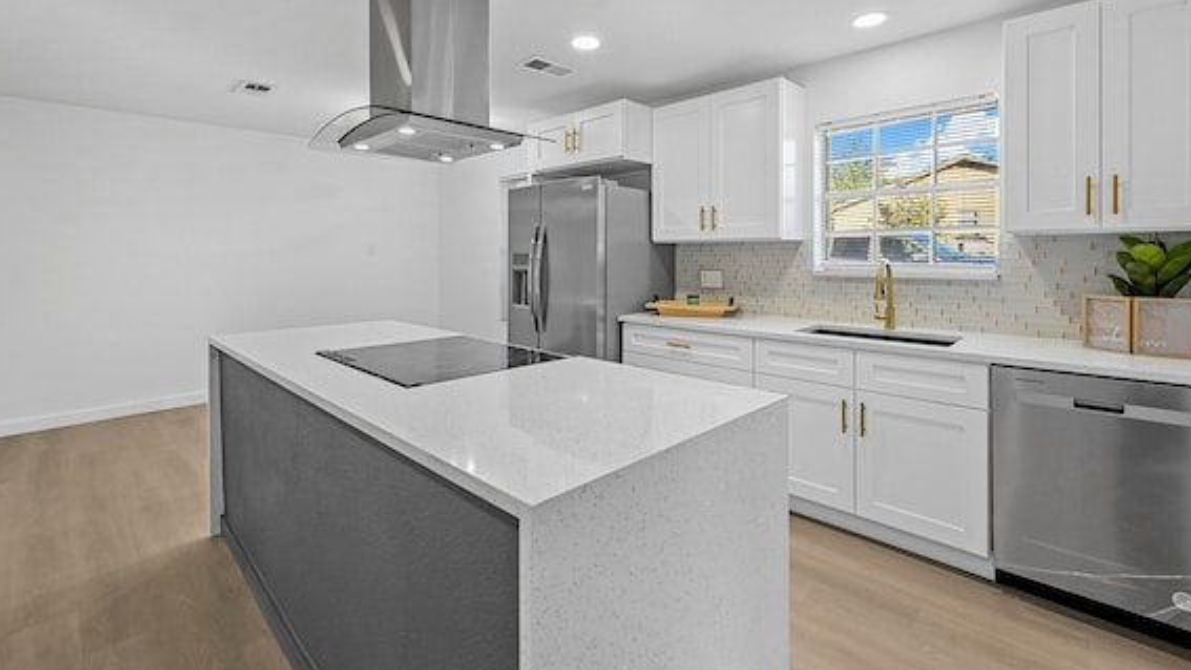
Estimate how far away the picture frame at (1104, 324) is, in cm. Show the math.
Opposite edges: (1107, 295), (1107, 351)
Physical size ≈ 22.1 cm
Size in pixels = 351 - 295 = 56 px
Focal length ≈ 590 px
Depth = focal length × physical size / size in pixels = 590 × 22.1 / 56 = 232.8 cm
